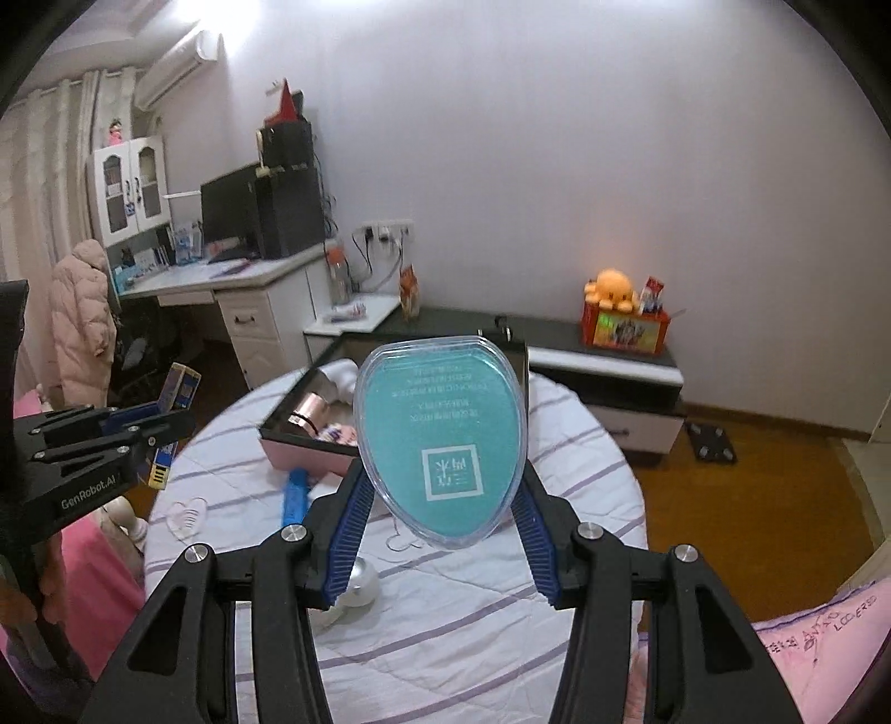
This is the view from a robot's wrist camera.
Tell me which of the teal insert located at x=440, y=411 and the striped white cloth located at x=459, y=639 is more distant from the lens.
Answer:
The striped white cloth
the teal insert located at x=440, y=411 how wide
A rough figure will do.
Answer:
47 mm
